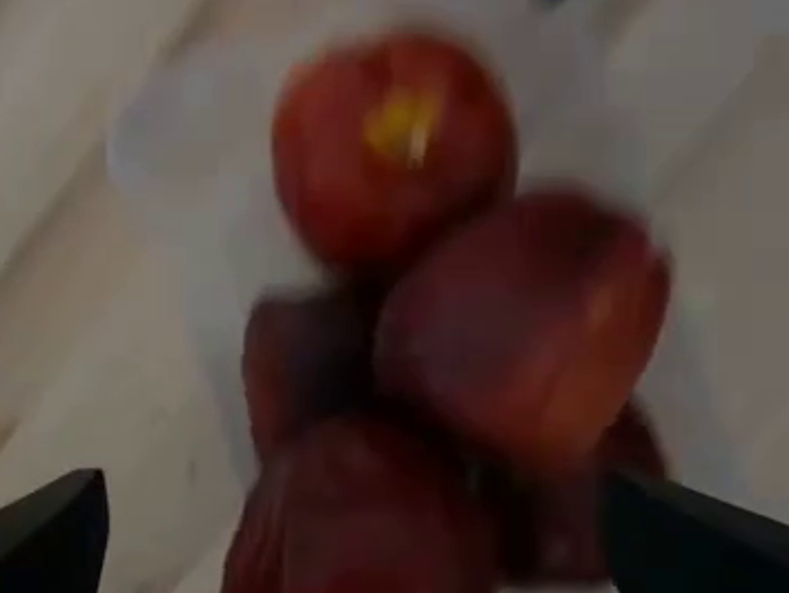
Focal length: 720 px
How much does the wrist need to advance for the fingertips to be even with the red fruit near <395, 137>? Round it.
5 inches
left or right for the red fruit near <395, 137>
right
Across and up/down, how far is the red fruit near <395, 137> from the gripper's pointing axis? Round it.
1 inch to the right; 2 inches up
